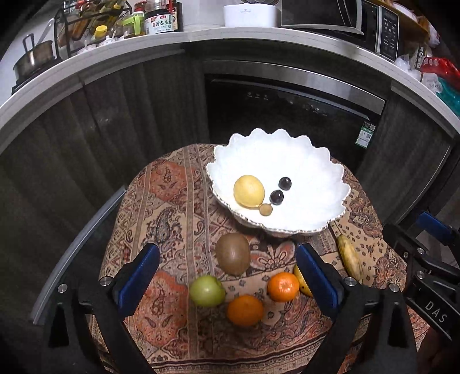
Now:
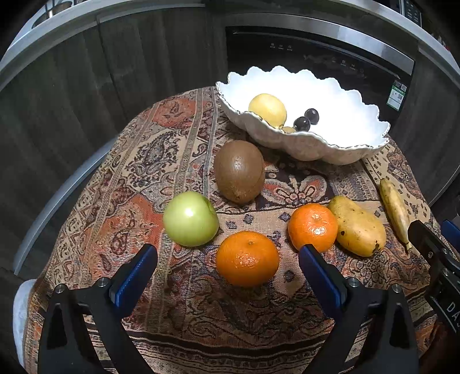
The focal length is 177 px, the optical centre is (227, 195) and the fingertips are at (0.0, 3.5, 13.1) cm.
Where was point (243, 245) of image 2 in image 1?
[242, 306]
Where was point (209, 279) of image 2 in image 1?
[223, 323]
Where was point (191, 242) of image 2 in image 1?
[209, 304]
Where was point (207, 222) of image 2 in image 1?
[218, 293]
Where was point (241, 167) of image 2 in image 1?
[235, 256]
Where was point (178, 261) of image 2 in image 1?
[202, 314]
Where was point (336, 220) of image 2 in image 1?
[298, 281]
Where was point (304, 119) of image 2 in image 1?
[279, 192]
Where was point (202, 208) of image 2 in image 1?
[214, 285]
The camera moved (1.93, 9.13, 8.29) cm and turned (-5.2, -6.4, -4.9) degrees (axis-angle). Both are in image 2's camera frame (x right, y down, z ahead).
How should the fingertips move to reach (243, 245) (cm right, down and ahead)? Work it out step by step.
Match in image 1: (242, 306)
Lens distortion: too large to triangulate
Depth by eye ≈ 12.1 cm
Right of the camera = (x - centre x) * depth / focal length = (243 - 227) * 12.1 / 177 = 1.1 cm
Down from the camera = (y - centre y) * depth / focal length = (245 - 195) * 12.1 / 177 = 3.4 cm
Offset = (right, down, depth) - fingertips = (1.1, 3.4, 12.1) - (0.0, 3.5, 13.1) = (1.1, -0.1, -1.0) cm
Between the fingers? yes
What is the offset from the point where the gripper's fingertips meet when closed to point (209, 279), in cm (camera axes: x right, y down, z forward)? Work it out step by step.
Match in image 1: (223, 323)
Lens distortion: too large to triangulate
Depth by eye ≈ 14.0 cm
Right of the camera ≈ -1.6 cm
Down from the camera ≈ 7.3 cm
Offset = (right, down, depth) - fingertips = (-1.6, 7.3, 14.0) - (0.0, 3.5, 13.1) = (-1.6, 3.8, 0.9) cm
Between the fingers? no
